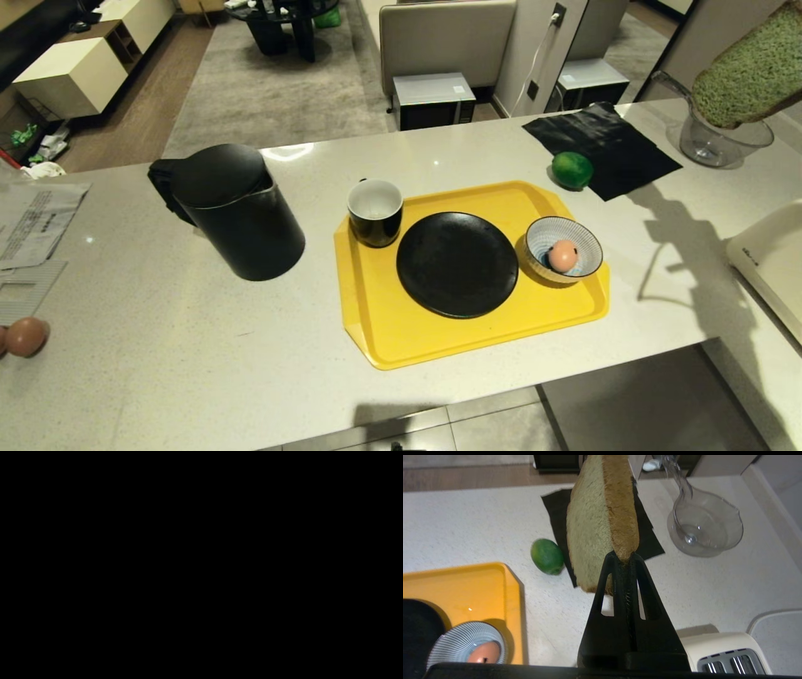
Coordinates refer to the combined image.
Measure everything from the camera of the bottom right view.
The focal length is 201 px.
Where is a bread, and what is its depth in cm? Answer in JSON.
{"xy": [602, 517], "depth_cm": 11.4}
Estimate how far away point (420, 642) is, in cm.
37.1
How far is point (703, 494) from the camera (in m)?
0.518
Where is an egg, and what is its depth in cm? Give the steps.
Pixel: (485, 652)
Edges: (472, 652), (500, 652)
Size in the image = 500 - 472 = 28 px
Physical size ≈ 4.6 cm
Depth = focal length · physical size / size in the image = 201 · 4.6 / 28 = 33.0 cm
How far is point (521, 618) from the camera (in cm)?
40.1
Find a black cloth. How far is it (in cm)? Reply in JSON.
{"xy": [645, 539], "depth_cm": 54.1}
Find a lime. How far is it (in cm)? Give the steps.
Pixel: (546, 555)
Edges: (533, 542), (561, 570)
Size in the image = √((561 - 533)² + (570 - 542)²) = 40 px
Physical size ≈ 8.7 cm
Depth = focal length · physical size / size in the image = 201 · 8.7 / 40 = 43.7 cm
